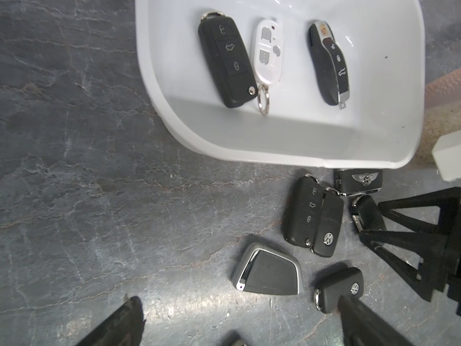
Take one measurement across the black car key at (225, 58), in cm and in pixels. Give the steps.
True span ≈ 3.4 cm
Edges: (207, 65), (246, 51)
Apparent span = sqrt((246 - 207)^2 + (65 - 51)^2) = 41 px
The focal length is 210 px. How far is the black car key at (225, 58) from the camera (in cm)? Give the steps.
Distance = focal length * true span / apparent span = 210 * 3.4 / 41 = 17.4 cm
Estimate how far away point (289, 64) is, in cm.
20.6
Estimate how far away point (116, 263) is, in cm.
15.2
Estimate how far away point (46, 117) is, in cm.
13.4
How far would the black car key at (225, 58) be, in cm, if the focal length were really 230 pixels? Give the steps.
Distance = focal length * true span / apparent span = 230 * 3.4 / 41 = 19.1 cm
